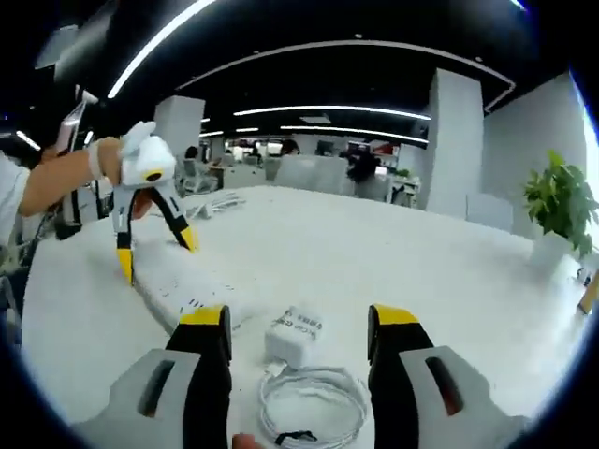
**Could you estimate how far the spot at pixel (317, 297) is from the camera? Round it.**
Estimated at 0.22 m.

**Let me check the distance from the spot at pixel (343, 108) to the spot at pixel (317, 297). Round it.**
It comes to 4.68 m.

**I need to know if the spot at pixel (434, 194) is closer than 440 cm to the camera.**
yep

